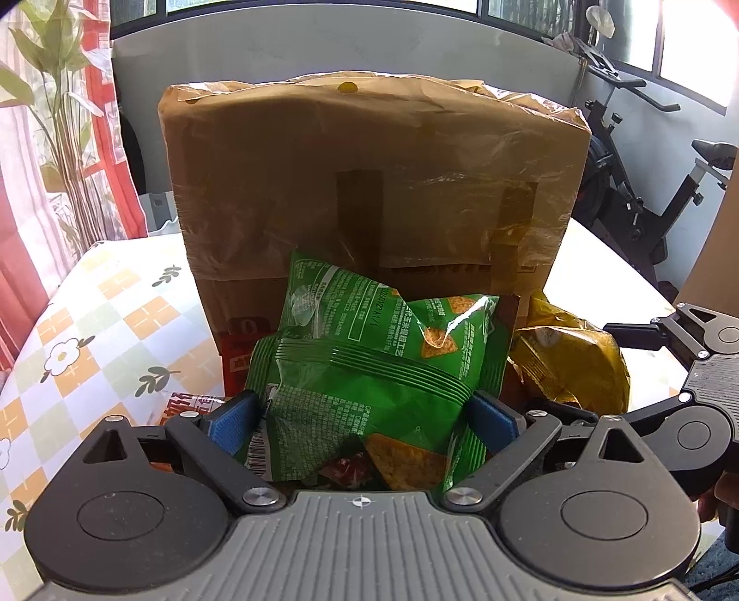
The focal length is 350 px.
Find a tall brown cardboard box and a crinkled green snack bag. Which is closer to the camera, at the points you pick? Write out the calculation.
Tall brown cardboard box: at (429, 186), depth: about 20.6 cm
Crinkled green snack bag: at (329, 301), depth: about 13.5 cm
Depths: 13.5 < 20.6
Closer: crinkled green snack bag
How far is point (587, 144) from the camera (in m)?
0.191
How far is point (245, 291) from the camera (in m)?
0.251
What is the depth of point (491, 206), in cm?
21.8
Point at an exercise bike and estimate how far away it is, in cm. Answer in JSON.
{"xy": [606, 197], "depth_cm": 121.7}
